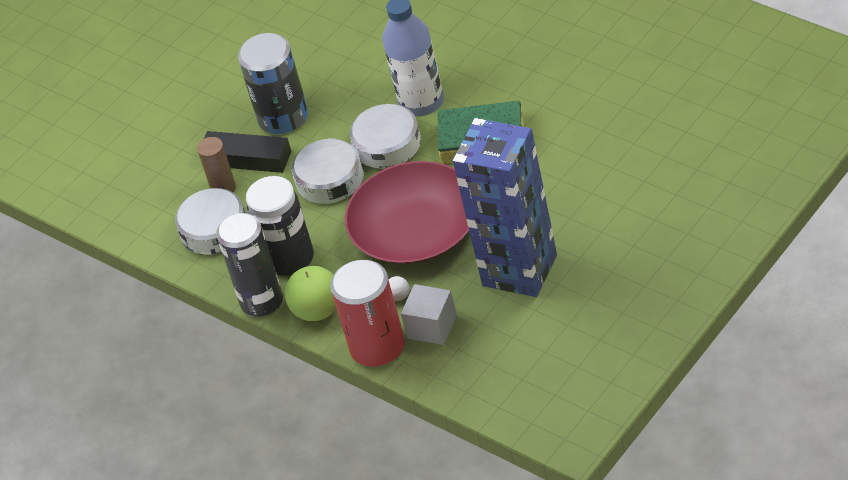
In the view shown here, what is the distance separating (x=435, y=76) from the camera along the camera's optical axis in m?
3.44

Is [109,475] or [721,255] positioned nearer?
[721,255]

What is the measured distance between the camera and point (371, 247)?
3320mm

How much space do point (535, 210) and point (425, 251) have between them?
0.19 metres

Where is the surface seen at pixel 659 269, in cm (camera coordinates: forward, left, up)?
(323.9, -27.5, -3.4)

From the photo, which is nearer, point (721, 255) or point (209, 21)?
point (721, 255)

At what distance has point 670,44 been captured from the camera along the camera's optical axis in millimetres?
3481

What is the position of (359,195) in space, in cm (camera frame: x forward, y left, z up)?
(336.1, 7.8, 5.4)

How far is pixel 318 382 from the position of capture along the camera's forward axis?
13.782 ft

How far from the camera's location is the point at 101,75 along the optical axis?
362.1 centimetres

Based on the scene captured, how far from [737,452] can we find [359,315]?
1016mm

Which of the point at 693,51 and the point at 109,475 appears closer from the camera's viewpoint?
the point at 693,51

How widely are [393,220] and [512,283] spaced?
0.20m

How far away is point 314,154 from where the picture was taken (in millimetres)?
3409

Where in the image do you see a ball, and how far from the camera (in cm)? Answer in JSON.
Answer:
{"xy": [399, 288], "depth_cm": 325.3}

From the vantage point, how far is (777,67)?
342.3 cm

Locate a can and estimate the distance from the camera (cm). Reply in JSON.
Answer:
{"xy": [327, 171], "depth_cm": 338.6}

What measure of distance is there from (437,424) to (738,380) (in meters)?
1.00

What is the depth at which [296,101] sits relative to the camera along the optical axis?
346.2 centimetres
